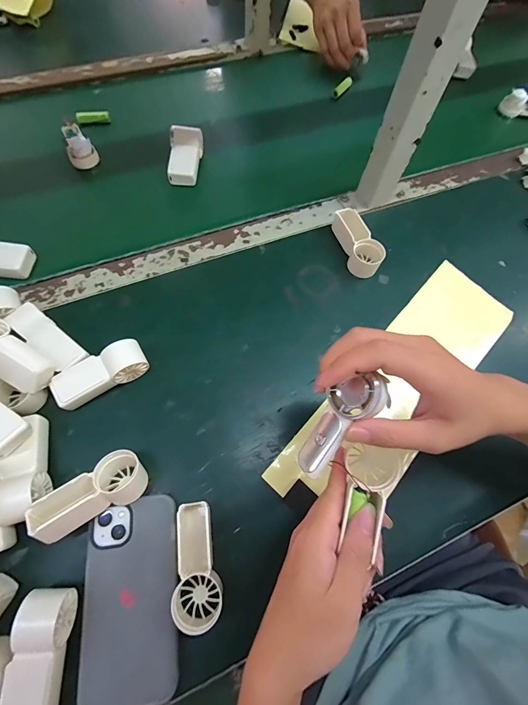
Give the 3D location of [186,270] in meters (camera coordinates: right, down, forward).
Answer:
(-0.100, -0.107, 0.427)

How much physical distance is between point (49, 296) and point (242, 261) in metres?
0.239

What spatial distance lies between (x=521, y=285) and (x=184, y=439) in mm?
484

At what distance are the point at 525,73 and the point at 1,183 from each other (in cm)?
114.6

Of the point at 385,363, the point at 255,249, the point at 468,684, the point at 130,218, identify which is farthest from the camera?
the point at 130,218

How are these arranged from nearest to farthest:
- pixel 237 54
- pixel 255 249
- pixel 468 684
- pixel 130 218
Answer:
pixel 468 684 < pixel 255 249 < pixel 130 218 < pixel 237 54

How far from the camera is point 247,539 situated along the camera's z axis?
312 millimetres

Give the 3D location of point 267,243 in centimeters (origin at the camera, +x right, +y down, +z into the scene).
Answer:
(0.5, -14.8, 45.0)

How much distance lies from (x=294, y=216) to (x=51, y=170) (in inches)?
14.60

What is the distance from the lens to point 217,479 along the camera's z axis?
0.329 metres

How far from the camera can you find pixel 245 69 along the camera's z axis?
65.6 centimetres

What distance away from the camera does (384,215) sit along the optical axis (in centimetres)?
47.5

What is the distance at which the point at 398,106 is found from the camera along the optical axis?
1.241 ft

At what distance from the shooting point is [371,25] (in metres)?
0.747

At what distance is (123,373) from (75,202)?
0.350 metres

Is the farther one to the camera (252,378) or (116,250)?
(116,250)

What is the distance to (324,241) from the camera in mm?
456

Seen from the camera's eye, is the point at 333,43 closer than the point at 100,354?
No

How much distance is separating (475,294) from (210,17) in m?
0.852

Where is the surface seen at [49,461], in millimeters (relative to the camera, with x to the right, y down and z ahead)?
(-213, 108, 327)

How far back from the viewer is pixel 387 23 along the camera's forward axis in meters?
0.716

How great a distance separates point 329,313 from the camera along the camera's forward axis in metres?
0.414

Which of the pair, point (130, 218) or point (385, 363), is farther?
point (130, 218)
